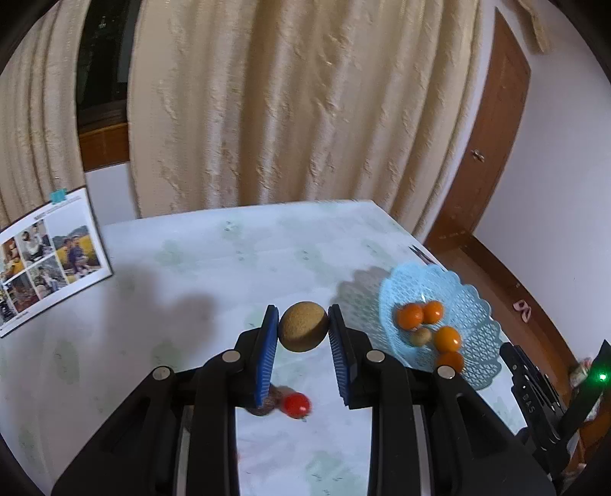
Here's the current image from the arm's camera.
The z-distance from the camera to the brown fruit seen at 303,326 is 11.7 cm.
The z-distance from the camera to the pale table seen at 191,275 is 32.9 cm.
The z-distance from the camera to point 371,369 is 7.0 cm.
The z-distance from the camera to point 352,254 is 43.8 cm.
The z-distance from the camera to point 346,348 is 8.1 cm.
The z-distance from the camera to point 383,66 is 56.3 cm.
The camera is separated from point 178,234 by 38.8 cm.
